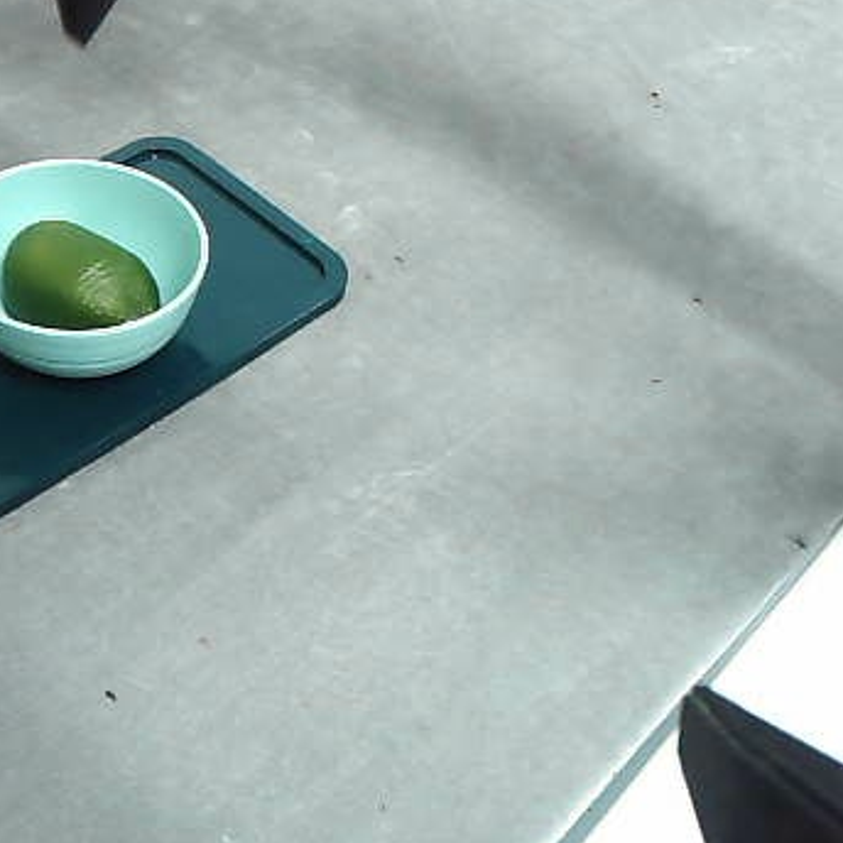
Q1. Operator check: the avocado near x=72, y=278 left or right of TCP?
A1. left

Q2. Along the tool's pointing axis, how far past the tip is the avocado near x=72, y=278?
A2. 40.0 cm

